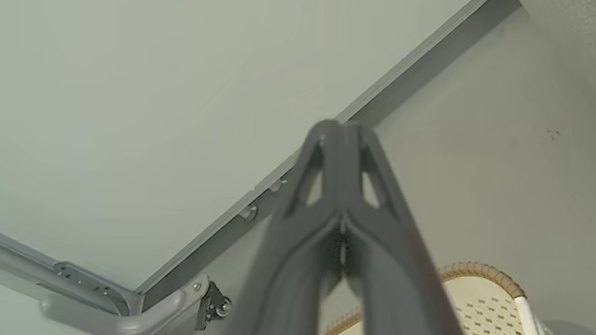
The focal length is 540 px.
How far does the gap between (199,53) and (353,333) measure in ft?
1.545

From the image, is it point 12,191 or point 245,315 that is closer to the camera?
point 245,315

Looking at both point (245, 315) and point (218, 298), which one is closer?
point (245, 315)

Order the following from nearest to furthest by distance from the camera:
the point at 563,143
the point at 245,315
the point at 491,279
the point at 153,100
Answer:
the point at 245,315 → the point at 491,279 → the point at 563,143 → the point at 153,100

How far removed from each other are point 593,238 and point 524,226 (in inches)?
3.26

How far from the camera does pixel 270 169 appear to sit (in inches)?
37.77

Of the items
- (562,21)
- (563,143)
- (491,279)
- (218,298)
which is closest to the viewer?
(562,21)

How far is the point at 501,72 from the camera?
77.1 centimetres

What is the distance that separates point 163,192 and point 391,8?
0.505 metres

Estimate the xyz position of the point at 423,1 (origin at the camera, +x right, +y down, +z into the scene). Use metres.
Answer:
(0.190, -0.249, 0.781)

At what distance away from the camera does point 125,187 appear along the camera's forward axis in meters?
0.956

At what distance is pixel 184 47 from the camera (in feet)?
2.620

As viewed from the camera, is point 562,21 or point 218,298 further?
point 218,298

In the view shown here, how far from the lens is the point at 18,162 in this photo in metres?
0.903

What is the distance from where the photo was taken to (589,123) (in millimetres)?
618

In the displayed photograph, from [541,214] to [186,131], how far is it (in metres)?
0.552

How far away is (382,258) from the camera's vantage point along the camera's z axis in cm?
7.6

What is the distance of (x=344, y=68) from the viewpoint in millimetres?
843

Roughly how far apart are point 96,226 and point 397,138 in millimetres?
560

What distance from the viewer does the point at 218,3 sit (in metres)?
0.760

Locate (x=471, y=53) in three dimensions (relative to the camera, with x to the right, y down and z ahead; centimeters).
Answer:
(28.2, -18.4, 84.5)

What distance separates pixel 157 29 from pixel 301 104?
10.11 inches

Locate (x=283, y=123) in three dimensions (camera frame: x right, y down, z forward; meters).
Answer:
(-0.024, -0.074, 0.901)
